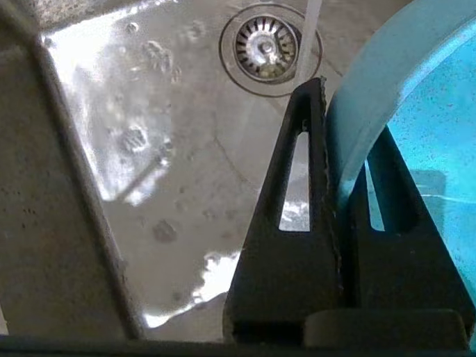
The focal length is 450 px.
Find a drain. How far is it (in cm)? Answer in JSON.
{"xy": [258, 35], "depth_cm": 50.7}
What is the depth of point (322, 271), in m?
0.08
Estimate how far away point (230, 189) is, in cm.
45.3
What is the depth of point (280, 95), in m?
0.49
